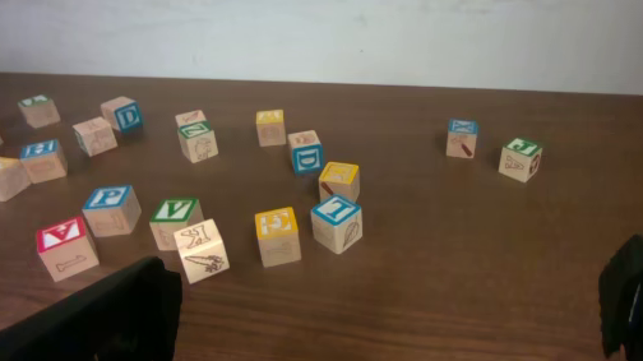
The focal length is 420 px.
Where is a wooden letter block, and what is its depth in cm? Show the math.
Position in the image: (65, 248)
Edges: (56, 224), (76, 273)
Apparent span = sqrt((76 - 56)^2 + (273 - 224)^2) = 53 px
Actual span: about 4.1 cm
Distance from the camera = focal length * actual span / apparent span = 420 * 4.1 / 53 = 32.5 cm
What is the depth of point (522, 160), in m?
0.42
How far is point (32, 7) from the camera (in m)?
0.65
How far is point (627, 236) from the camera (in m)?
0.35
